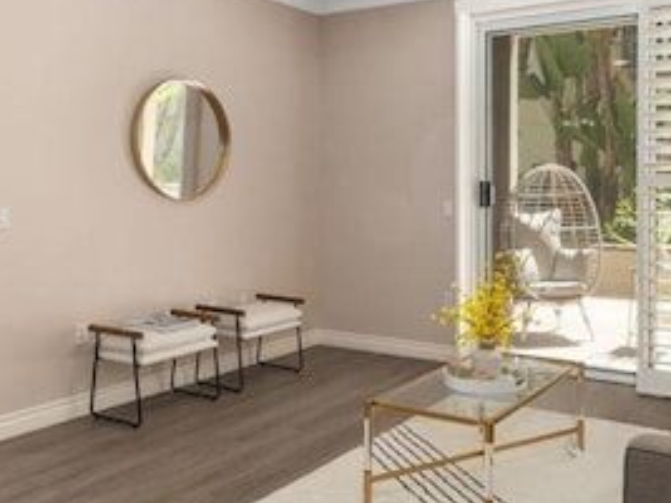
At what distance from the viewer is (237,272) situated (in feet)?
17.9

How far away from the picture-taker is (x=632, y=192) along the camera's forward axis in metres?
5.32

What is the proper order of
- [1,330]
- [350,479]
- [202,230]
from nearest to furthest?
[350,479] < [1,330] < [202,230]

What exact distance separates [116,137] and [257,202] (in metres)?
1.27

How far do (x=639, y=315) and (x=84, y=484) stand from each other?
10.4 ft

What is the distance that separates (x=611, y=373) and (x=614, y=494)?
1.98m

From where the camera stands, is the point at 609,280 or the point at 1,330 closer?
the point at 1,330

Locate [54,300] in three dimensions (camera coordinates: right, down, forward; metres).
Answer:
(-1.48, 0.25, 4.34)

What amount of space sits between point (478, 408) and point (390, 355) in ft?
9.15

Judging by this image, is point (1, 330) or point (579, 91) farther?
point (579, 91)

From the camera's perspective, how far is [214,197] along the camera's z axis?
5.27 meters

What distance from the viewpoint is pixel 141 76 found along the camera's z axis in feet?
15.5

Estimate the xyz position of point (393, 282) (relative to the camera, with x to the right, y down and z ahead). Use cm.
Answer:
(45, 23, 580)

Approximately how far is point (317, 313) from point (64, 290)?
7.47 feet

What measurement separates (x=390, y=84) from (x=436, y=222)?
3.59ft

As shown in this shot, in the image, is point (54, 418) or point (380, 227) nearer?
point (54, 418)

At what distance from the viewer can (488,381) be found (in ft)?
10.3

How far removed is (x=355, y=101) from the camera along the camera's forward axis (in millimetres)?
5928

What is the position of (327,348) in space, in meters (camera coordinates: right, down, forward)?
(-0.03, 0.74, 6.08)

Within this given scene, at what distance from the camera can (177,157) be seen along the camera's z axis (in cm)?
496

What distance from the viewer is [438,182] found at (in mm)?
5524

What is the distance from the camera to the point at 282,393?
4.84 meters

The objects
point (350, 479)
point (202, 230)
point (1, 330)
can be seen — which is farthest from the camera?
point (202, 230)
